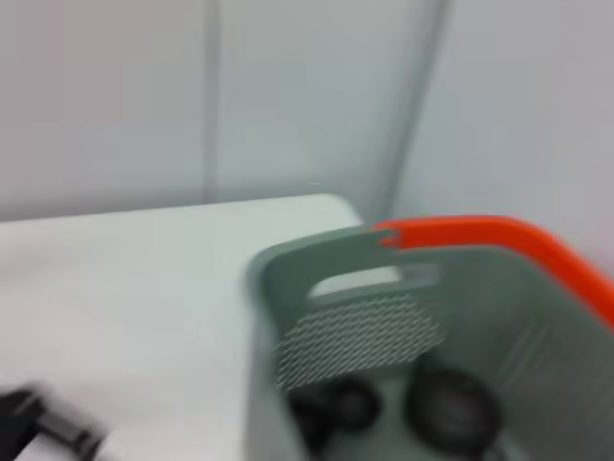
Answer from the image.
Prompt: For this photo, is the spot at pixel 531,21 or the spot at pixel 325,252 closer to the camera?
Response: spot at pixel 325,252

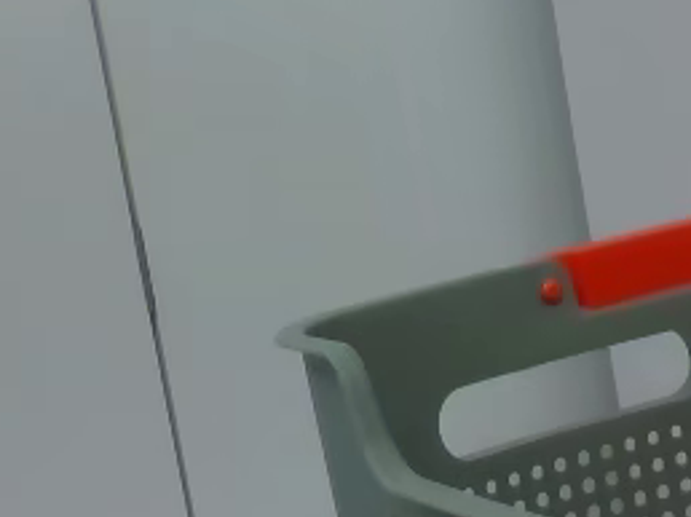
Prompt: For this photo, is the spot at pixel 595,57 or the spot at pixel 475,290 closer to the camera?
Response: spot at pixel 475,290

